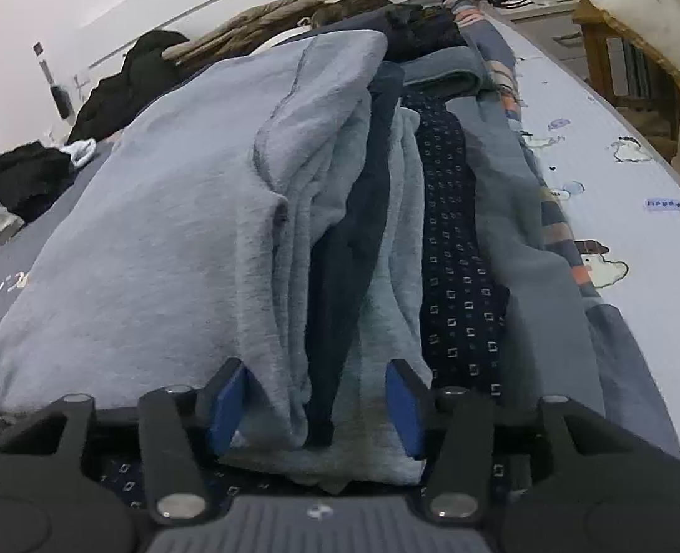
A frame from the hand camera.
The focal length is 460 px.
- Tell me the distance from the camera to the point at [273, 27].
- Roughly 134.9 cm from the viewpoint.
- need distance the point at [225, 268] to the white printed sheet at [667, 308]
- Roughly 25.4 cm.
- At what distance from the camera does the white printed sheet at [667, 308] appear?
- Around 23.4 cm.
- How far away from the viewer does the point at [32, 64] sit?
- That's 183.0 cm.
- Calculate the distance from the point at [563, 270] to the point at [273, 27].
- Just about 141.3 cm.
- What's the z-distance of the point at [537, 13] from the camera?
- I'd estimate 113.4 cm.
